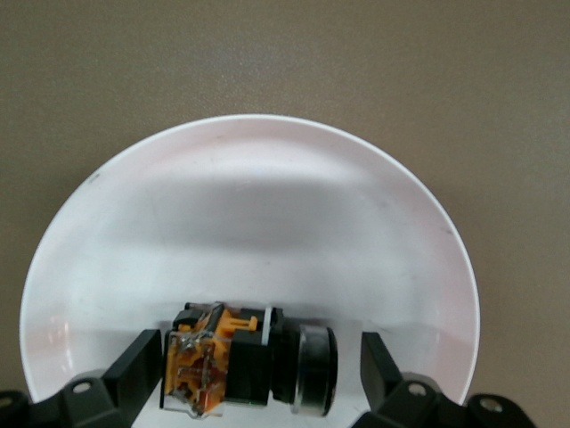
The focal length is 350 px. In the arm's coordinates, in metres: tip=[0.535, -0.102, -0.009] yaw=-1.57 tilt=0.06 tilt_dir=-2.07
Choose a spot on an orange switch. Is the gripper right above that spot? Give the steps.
Orange switch: pixel (223, 366)
Going straight down, the gripper lands at: (264, 341)
Gap right in the image ≈ -0.016 m
Gap up in the image ≈ 0.007 m, ignoring height (the point only appears below the landing spot because of the viewpoint)
Image right, in the arm's axes = (cos(yaw), sin(yaw)) = (cos(-1.57), sin(-1.57)) = (0.001, -1.000)
Image up, in the arm's axes = (-sin(yaw), cos(yaw)) = (1.000, 0.001)
Move = gap right × image right + gap up × image up = -0.016 × (0.001, -1.000) + 0.007 × (1.000, 0.001) = (0.007, 0.016) m
New position = tip + move = (0.535, -0.102) + (0.007, 0.016) = (0.542, -0.086) m
Length of the move = √(0.007² + 0.016²) = 0.017 m
Lined up (within 0.02 m)? 0.017 < 0.02, so yes
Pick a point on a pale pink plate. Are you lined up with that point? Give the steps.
Pale pink plate: pixel (249, 206)
Going straight down, the gripper lands at: (264, 341)
Gap right in the image ≈ -0.005 m
Gap up in the image ≈ 0.066 m
Image right, in the arm's axes = (cos(yaw), sin(yaw)) = (cos(-1.57), sin(-1.57)) = (0.001, -1.000)
Image up, in the arm's axes = (-sin(yaw), cos(yaw)) = (1.000, 0.001)
Move = gap right × image right + gap up × image up = -0.005 × (0.001, -1.000) + 0.066 × (1.000, 0.001) = (0.066, 0.005) m
New position = tip + move = (0.535, -0.102) + (0.066, 0.005) = (0.601, -0.097) m
Length of the move = √(0.066² + 0.005²) = 0.066 m
Lined up (within 0.02 m)? 0.066 ≥ 0.02, so no
